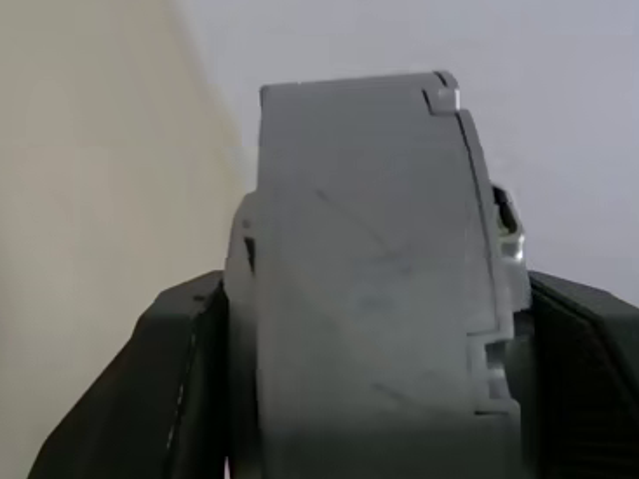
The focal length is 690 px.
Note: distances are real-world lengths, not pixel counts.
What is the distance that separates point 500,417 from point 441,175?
0.097 feet

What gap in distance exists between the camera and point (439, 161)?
0.086 metres

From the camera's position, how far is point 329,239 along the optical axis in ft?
0.262

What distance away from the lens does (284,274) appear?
78mm

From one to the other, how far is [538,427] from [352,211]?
1.34 inches

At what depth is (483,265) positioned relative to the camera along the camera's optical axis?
3.06 inches

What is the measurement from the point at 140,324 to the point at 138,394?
0.011 meters

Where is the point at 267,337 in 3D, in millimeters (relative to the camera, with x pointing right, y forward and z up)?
(-6, 75, -11)

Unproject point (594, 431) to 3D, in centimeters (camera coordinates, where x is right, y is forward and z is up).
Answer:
(2.9, 7.3, -2.0)

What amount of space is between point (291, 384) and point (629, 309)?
40mm

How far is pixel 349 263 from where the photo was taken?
0.079 meters

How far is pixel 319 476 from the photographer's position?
7.3 cm

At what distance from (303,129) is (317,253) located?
0.066ft

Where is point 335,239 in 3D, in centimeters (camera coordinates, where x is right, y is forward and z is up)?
(0.2, 8.0, 0.0)

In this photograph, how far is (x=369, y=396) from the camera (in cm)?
7.3

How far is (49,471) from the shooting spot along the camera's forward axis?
0.205ft

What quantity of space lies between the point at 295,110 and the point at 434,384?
0.042 meters

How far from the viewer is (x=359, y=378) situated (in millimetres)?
73
